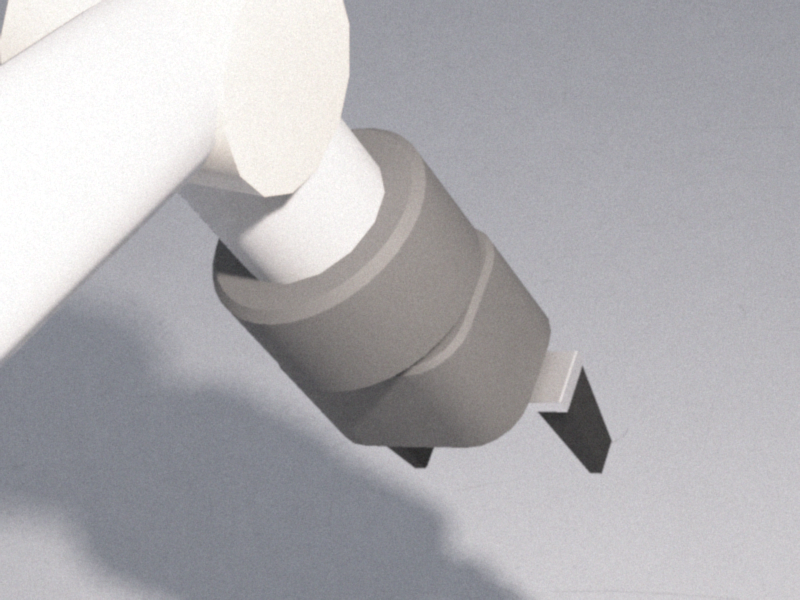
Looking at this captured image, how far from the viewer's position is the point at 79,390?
1081mm

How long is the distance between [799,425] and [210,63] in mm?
626

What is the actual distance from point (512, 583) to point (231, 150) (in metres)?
0.50

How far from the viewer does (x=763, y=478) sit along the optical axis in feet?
3.12

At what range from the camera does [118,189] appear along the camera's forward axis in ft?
1.25

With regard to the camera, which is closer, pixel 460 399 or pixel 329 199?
pixel 329 199

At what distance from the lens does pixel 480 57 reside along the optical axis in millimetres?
1417

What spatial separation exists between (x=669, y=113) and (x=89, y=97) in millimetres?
964

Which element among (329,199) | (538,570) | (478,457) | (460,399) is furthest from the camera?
(478,457)

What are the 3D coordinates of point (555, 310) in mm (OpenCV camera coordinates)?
(98, 7, 1104)

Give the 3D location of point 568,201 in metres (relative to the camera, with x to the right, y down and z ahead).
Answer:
(0.117, -0.068, 1.214)

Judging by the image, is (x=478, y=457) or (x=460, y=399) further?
(x=478, y=457)

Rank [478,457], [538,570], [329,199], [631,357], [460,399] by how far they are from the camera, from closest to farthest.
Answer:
1. [329,199]
2. [460,399]
3. [538,570]
4. [478,457]
5. [631,357]

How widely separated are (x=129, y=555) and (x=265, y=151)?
530mm

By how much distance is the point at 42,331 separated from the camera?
114.0 centimetres

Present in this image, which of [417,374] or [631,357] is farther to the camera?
[631,357]

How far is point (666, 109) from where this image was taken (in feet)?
4.31

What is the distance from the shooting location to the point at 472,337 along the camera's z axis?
20.75 inches

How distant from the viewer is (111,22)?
0.42 metres

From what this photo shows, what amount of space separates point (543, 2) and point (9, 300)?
1.20 m

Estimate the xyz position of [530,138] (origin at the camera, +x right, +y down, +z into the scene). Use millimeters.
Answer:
(97, -120, 1295)

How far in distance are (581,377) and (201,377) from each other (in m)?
0.55

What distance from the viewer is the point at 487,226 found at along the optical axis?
3.927 ft
